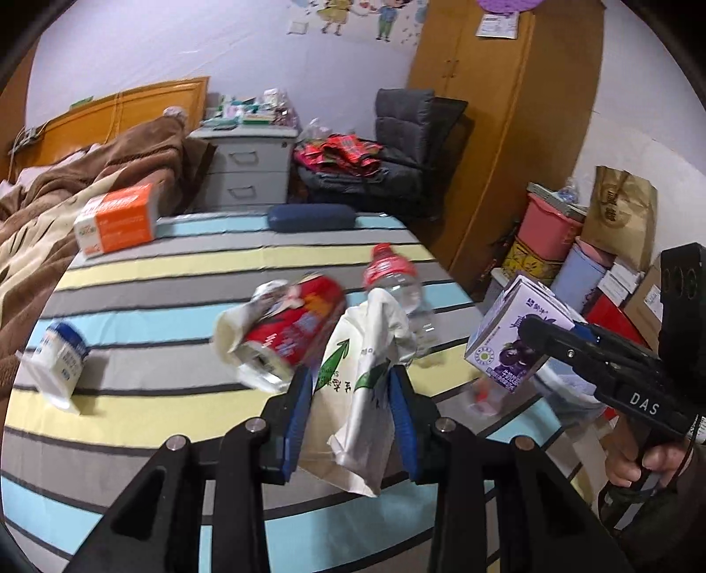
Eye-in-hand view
* **the cream paper bag seen at (349, 434) width (real):** 0.030 m
* **dist the brown blanket seen at (155, 152) to the cream paper bag seen at (349, 434):** 0.963 m
* **the cream paper bag seen at (349, 434) z-depth:** 0.091 m
